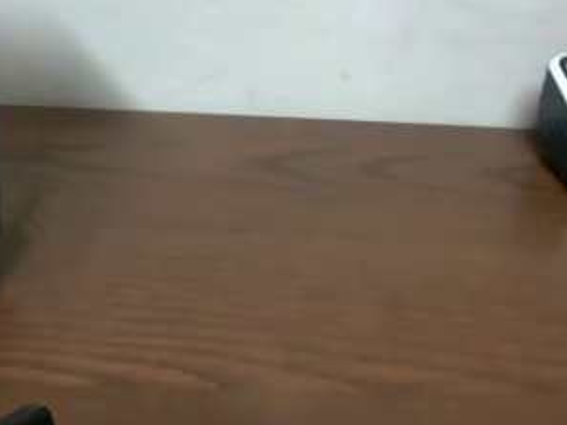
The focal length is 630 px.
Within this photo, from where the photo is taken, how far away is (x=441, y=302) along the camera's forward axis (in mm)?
382

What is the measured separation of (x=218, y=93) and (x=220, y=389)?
0.359m

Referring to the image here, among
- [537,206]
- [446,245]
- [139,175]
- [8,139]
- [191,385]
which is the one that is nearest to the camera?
[191,385]

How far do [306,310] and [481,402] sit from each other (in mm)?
116

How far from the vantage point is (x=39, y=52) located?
61.6cm

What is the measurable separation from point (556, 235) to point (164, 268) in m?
0.281

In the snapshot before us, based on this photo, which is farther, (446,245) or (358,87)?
(358,87)

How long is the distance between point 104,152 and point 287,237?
0.204 m

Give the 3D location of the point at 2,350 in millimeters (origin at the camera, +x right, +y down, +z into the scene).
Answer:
(-150, 75, 353)

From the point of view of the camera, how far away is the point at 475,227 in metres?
0.454

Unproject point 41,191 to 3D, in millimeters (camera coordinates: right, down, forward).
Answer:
(-183, -16, 502)

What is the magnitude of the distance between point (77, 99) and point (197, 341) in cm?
36.7

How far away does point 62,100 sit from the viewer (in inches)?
25.15

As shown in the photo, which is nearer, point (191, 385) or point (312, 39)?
point (191, 385)

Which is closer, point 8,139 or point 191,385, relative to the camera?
point 191,385

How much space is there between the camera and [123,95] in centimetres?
62.9

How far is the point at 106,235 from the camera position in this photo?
0.449 m

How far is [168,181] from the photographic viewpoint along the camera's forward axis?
1.689ft

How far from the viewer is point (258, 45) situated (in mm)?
591

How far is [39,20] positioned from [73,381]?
0.391 meters

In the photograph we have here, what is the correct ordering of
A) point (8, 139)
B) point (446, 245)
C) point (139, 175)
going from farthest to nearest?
1. point (8, 139)
2. point (139, 175)
3. point (446, 245)

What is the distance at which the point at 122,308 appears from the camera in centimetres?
38.2

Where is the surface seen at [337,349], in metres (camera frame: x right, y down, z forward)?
(0.031, 0.077, 0.349)
